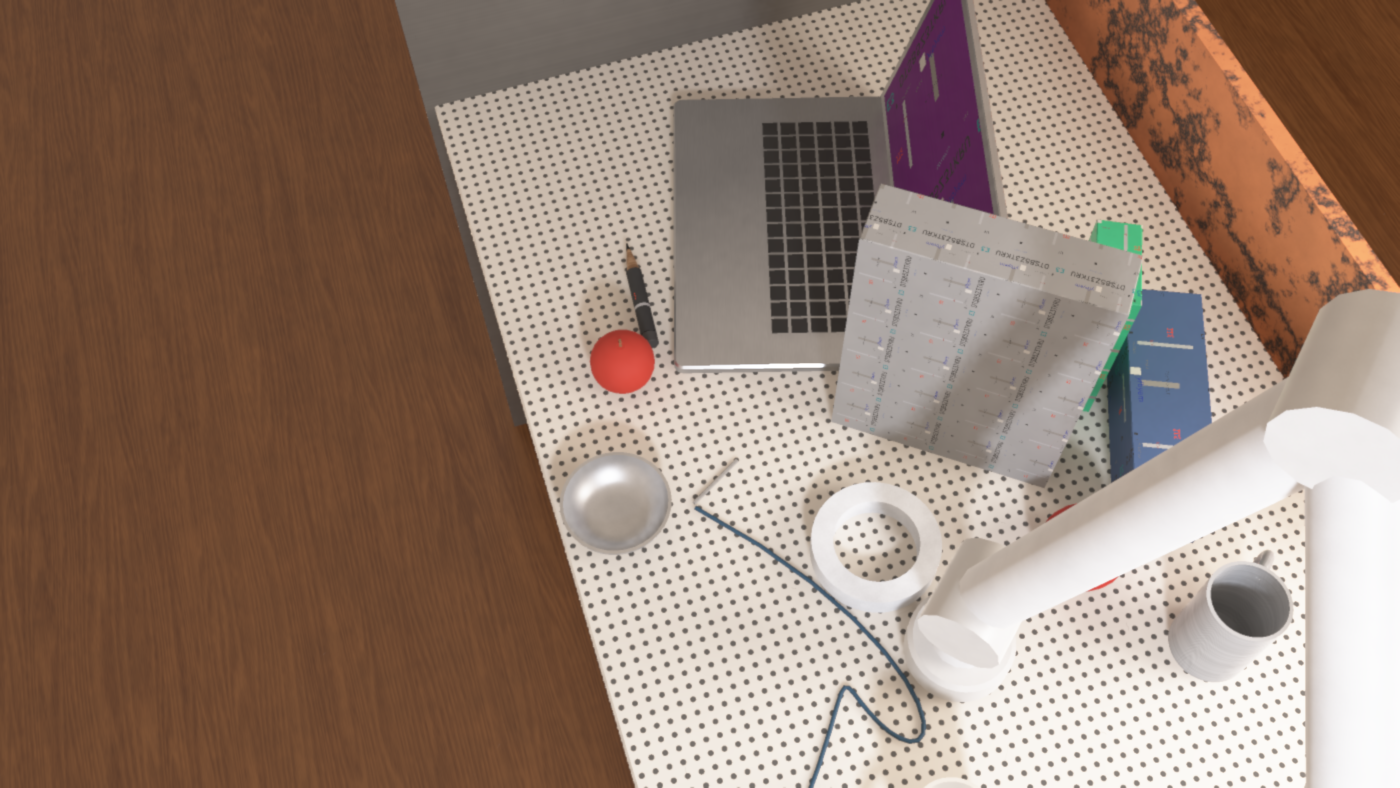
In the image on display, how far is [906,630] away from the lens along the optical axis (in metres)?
1.125

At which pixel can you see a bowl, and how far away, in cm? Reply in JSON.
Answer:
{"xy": [615, 503], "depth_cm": 119.7}

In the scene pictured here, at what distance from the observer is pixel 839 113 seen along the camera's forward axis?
4.632ft

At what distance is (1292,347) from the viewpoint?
4.225ft

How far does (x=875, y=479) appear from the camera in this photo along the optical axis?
121.0 centimetres

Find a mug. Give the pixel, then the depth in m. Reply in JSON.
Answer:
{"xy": [1241, 609], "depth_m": 1.114}

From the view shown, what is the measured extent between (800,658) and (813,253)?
0.414m

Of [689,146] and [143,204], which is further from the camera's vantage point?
[143,204]

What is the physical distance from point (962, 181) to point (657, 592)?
0.452m

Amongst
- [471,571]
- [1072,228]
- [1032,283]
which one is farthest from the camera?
[471,571]

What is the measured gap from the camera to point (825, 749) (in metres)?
1.085

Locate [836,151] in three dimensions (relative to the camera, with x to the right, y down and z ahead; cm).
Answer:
(14.2, -25.3, 138.5)

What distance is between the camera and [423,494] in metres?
2.011

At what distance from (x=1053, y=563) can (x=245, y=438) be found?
152.2 cm

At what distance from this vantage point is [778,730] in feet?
3.599

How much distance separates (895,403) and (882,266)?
195mm

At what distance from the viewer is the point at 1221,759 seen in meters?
1.081

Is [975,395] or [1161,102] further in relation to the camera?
[1161,102]

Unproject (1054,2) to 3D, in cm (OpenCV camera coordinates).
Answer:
(41.6, -45.9, 155.6)
